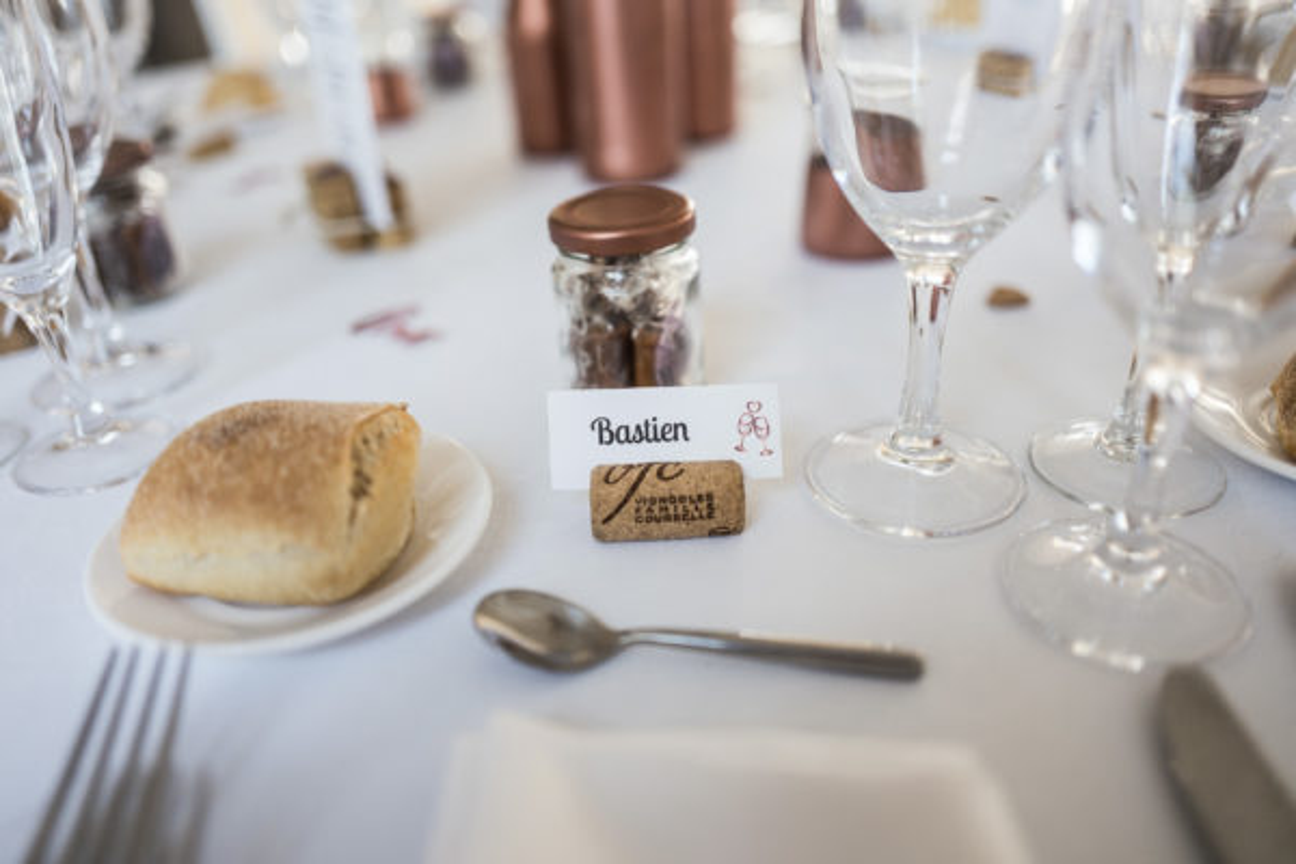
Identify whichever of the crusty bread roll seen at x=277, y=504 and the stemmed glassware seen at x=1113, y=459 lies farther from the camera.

The stemmed glassware.

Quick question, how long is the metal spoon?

12.5 centimetres.

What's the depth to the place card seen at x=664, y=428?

37.1 centimetres.

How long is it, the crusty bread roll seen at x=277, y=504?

8.5 centimetres.

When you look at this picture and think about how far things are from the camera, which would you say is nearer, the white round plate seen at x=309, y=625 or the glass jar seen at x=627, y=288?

The white round plate.

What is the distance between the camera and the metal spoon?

31.9 centimetres.

